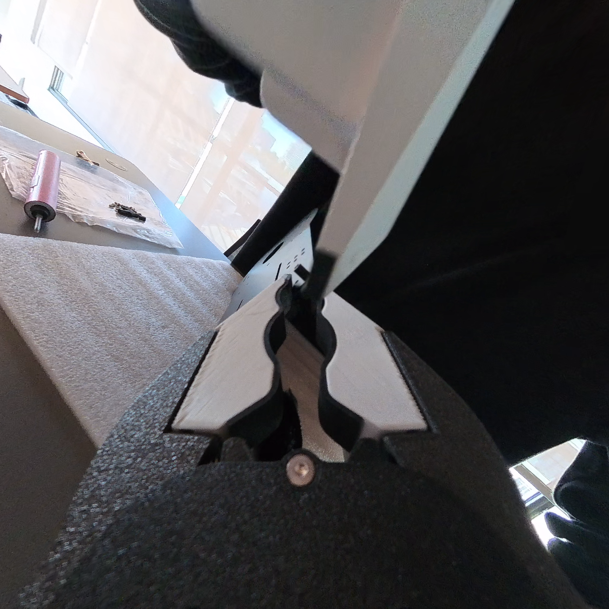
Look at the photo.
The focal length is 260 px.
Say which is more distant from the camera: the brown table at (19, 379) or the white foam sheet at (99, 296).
The white foam sheet
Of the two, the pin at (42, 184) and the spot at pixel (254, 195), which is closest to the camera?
The pin at (42, 184)
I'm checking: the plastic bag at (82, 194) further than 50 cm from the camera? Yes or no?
No
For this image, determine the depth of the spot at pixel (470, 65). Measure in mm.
43 mm
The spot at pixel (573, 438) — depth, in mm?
234 mm
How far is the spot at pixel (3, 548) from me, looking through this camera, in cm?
9.0 cm
